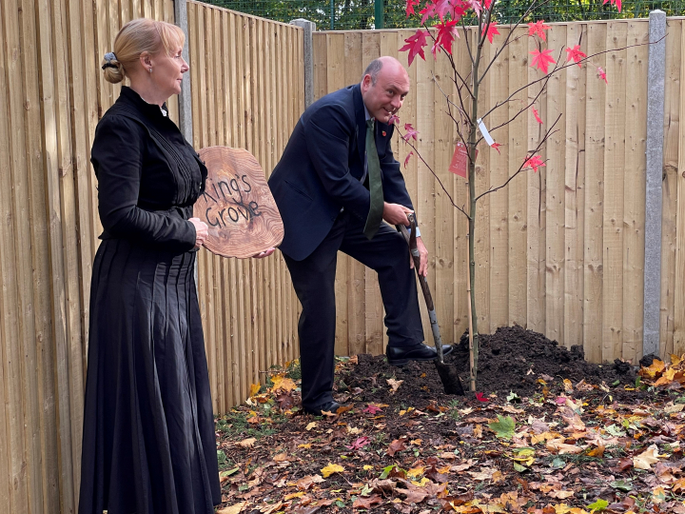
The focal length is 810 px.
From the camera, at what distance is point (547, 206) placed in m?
5.91

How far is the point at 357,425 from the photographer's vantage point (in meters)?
4.59

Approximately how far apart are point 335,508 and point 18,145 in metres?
1.94

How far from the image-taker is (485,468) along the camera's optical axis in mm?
3736

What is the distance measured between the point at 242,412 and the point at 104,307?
2280 mm

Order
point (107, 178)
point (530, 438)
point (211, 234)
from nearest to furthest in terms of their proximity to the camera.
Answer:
point (107, 178)
point (211, 234)
point (530, 438)

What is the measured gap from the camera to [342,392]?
5.32m

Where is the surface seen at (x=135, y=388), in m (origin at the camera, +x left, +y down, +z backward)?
(0.73, 0.47, -2.88)

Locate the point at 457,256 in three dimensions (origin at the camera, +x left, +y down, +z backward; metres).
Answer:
(-0.86, 0.00, -6.08)

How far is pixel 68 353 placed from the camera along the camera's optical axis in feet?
10.8

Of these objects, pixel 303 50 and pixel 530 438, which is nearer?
pixel 530 438

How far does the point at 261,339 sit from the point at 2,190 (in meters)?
2.92

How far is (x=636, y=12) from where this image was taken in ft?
23.3

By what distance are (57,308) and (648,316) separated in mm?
4257

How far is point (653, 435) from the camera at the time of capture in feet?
13.3

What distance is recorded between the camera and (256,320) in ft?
18.0

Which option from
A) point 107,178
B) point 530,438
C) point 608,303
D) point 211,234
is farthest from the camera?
point 608,303

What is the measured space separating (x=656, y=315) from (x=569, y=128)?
4.90ft

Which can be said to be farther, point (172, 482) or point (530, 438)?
point (530, 438)

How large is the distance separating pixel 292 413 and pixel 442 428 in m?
1.01

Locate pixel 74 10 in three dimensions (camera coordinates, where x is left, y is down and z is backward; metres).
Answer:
(1.08, -0.99, -3.29)

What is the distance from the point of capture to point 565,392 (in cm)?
506

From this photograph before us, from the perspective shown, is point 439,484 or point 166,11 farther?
point 166,11
